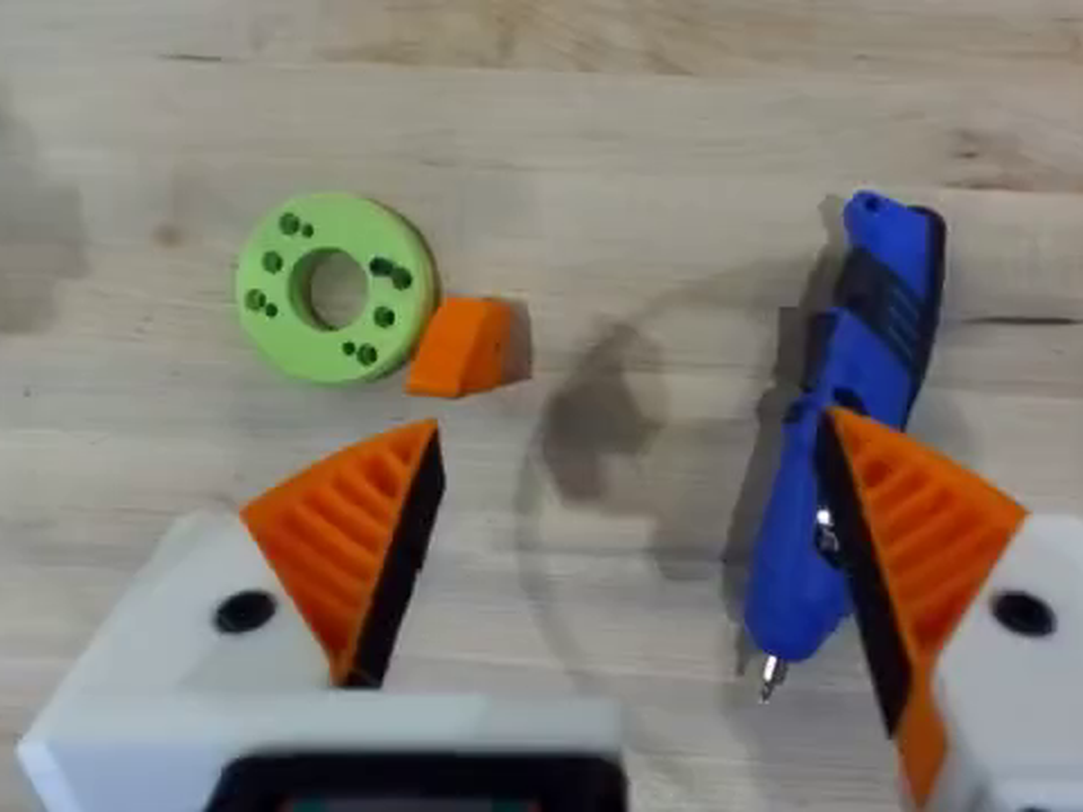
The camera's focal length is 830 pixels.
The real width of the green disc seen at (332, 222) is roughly nine centimetres.
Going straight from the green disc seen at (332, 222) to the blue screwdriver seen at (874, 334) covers twenty-four centimetres.
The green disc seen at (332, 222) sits thirty-seven centimetres from the camera.
